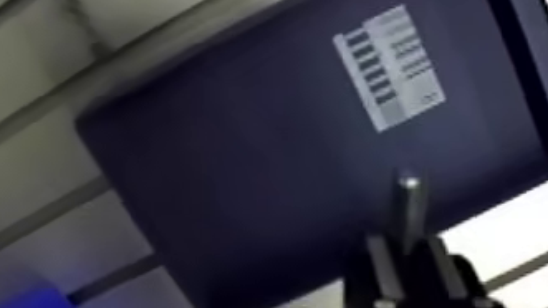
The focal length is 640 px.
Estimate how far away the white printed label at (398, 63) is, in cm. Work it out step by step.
Physical span: about 3.5 cm
Endpoints: (355, 84), (424, 52)
Apparent span = sqrt((424 - 355)^2 + (84 - 52)^2) = 76 px
Distance = focal length * physical span / apparent span = 640 * 3.5 / 76 = 29.5 cm
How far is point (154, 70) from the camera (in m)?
0.269
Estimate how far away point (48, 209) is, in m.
0.322
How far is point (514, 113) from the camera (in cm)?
29.4
